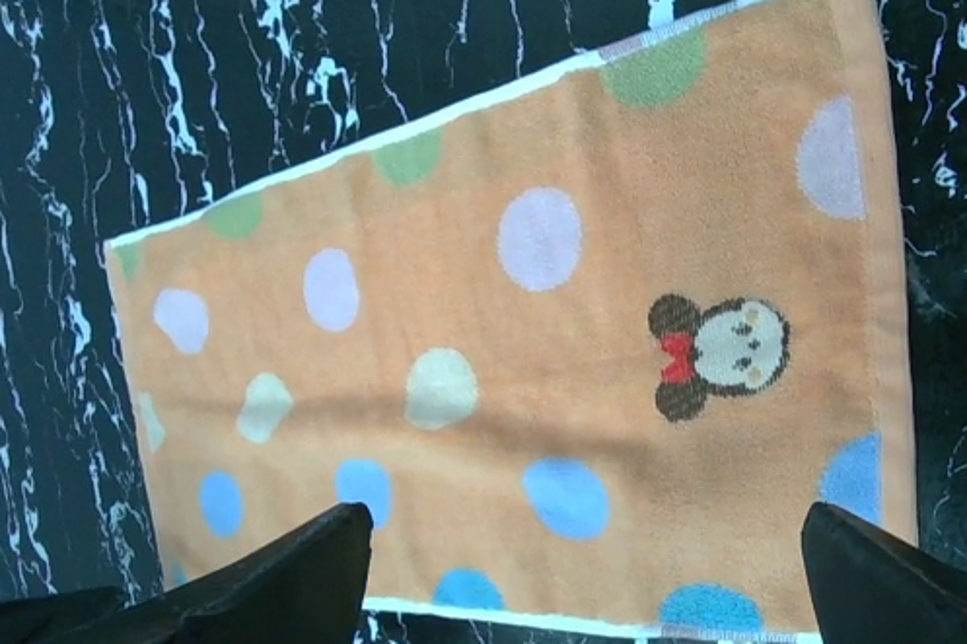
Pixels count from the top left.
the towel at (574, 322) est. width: 24.0 centimeters
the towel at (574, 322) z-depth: 32.9 centimeters
